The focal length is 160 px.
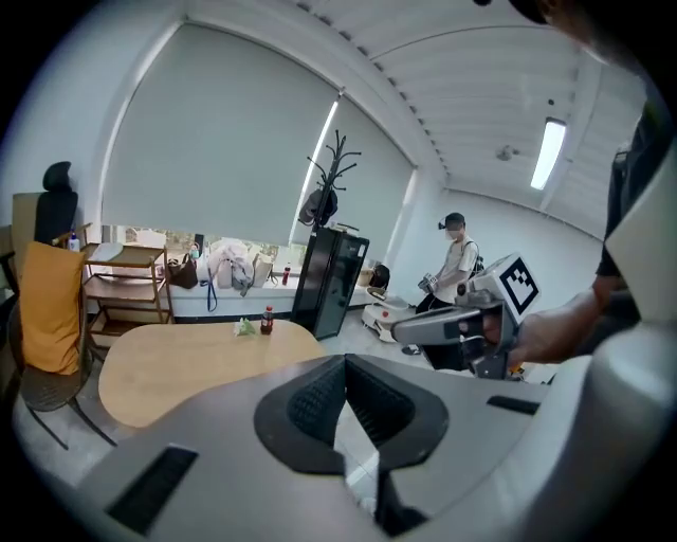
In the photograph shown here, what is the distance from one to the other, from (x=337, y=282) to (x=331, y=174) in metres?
0.868

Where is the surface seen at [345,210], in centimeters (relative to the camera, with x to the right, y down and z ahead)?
(4.8, -74.1, 181.4)

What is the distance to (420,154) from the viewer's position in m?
2.060

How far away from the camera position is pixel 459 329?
14.7 centimetres

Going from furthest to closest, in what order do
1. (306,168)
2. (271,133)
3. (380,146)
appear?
(380,146)
(306,168)
(271,133)

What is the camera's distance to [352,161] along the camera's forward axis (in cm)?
161.4

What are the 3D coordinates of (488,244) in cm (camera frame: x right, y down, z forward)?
(266.1, -51.9, 226.4)

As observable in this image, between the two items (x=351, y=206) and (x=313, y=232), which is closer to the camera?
(x=313, y=232)

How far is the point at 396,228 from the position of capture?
8.530ft

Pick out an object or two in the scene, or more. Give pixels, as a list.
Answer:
- person (458, 270)

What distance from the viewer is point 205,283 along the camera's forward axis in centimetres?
105.0

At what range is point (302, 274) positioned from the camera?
1251mm

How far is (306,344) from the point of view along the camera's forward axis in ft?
2.674

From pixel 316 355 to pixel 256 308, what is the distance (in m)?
0.927

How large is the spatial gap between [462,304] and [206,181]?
1609mm

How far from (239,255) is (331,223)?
2.747 feet

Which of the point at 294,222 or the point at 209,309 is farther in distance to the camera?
the point at 294,222

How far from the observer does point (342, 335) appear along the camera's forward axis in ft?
5.743
